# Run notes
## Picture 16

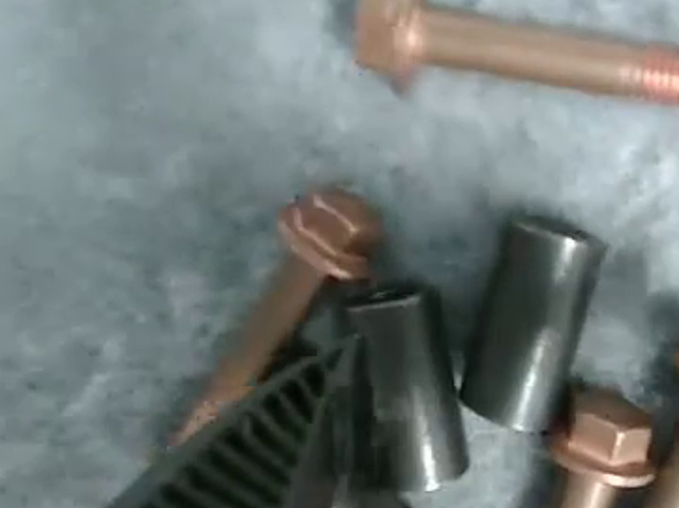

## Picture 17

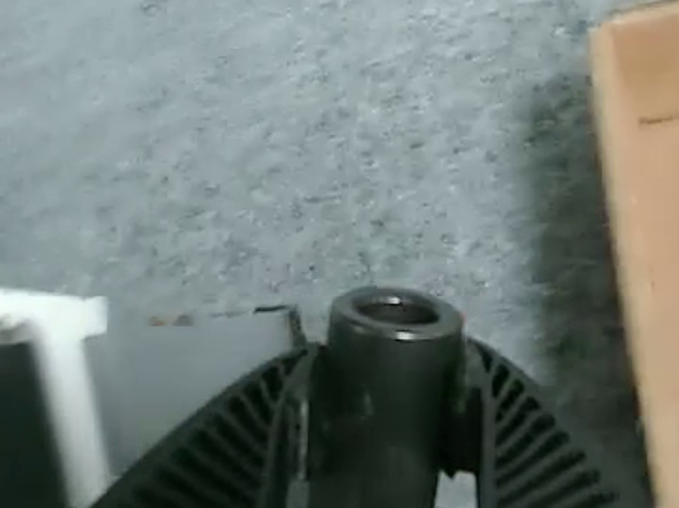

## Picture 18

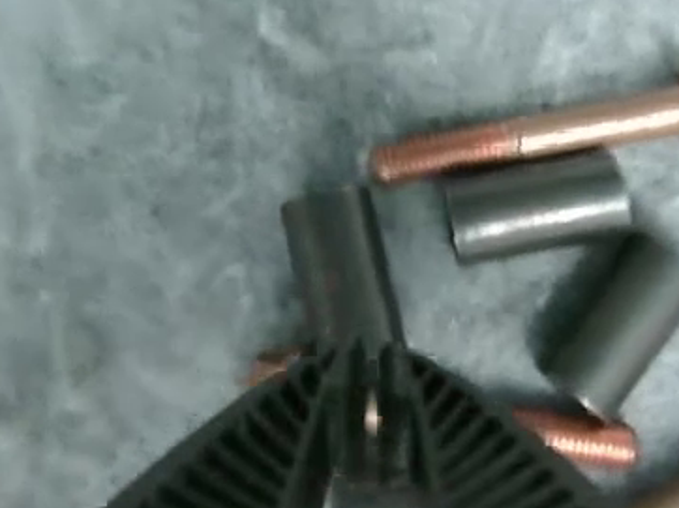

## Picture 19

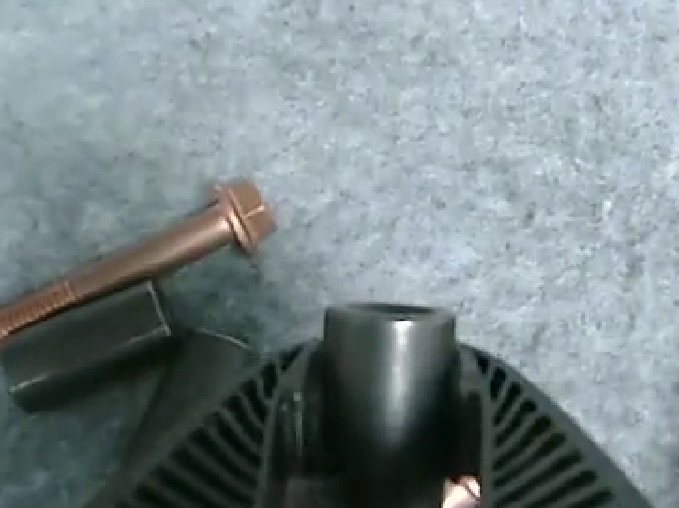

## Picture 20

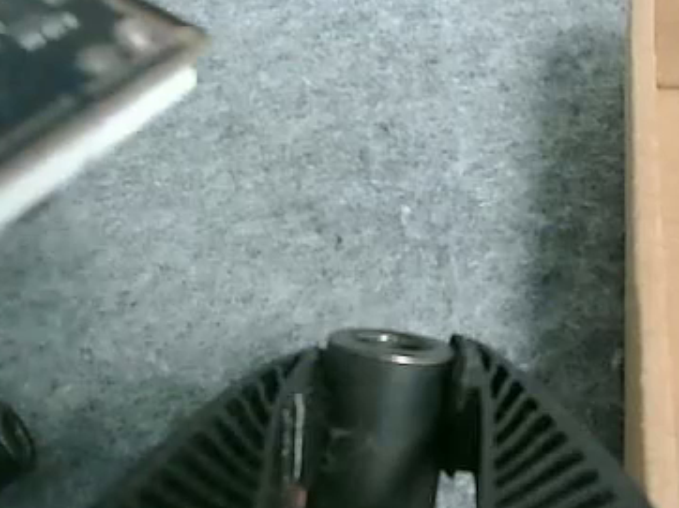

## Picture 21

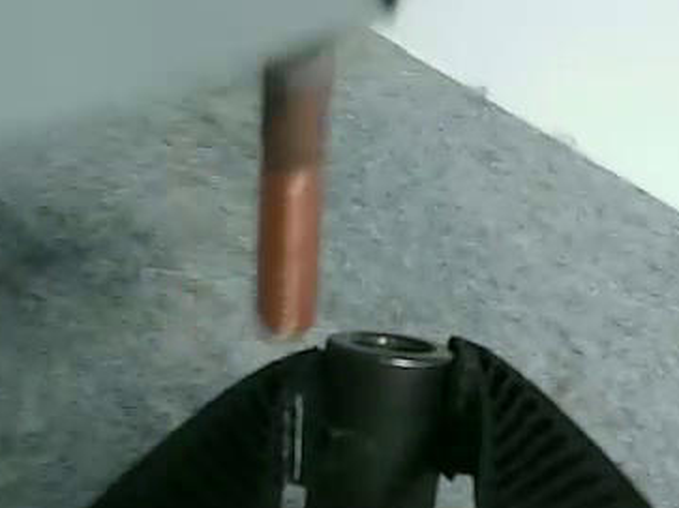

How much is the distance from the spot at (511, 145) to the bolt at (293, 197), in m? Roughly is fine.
0.37
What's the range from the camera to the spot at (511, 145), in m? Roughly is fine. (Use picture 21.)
0.46
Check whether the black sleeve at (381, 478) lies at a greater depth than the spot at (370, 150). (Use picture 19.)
nope
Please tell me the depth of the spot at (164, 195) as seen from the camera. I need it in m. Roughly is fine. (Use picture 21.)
0.34
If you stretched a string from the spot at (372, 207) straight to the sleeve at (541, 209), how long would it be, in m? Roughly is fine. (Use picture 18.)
0.03
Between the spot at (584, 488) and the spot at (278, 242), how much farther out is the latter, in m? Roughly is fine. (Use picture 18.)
0.08
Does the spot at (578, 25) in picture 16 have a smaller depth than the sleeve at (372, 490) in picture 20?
nope
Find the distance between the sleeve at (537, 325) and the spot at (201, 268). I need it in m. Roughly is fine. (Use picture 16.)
0.07
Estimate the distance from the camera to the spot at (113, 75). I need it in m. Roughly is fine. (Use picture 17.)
0.33
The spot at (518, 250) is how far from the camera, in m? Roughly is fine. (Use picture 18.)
0.16
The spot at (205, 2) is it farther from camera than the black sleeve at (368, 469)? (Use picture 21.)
nope
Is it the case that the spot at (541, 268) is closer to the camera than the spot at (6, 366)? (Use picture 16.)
yep
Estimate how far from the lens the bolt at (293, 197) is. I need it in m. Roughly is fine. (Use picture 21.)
0.11
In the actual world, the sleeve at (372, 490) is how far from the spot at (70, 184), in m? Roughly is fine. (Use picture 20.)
0.16
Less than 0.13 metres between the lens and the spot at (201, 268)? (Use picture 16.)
nope
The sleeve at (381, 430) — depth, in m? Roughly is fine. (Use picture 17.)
0.12
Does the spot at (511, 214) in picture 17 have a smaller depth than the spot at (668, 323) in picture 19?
nope
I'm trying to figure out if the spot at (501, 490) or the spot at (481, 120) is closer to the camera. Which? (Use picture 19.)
spot at (501, 490)
